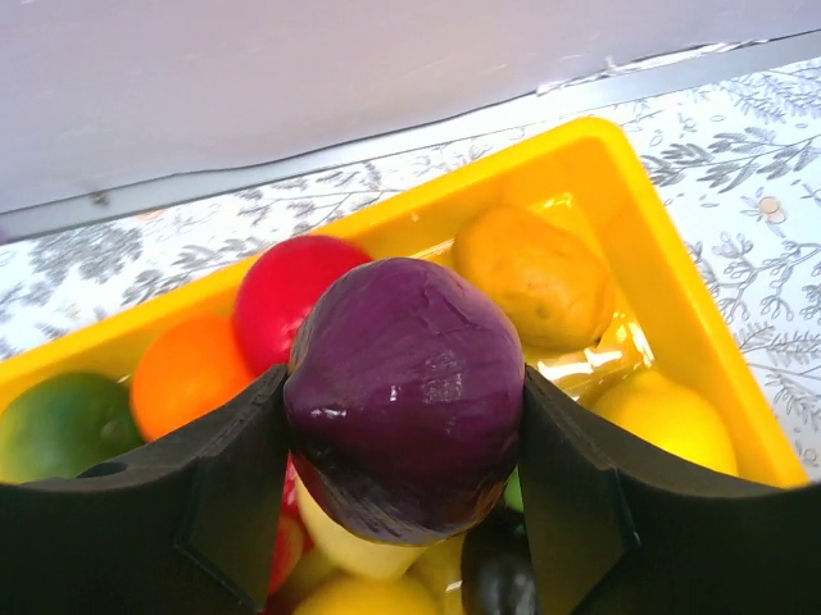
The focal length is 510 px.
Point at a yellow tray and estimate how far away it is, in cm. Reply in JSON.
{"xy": [583, 159], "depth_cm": 26.0}
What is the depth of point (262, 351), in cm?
21.5
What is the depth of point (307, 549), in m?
0.262
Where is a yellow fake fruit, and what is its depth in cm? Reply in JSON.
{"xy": [531, 265], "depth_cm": 23.8}
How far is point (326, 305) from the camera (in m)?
0.129
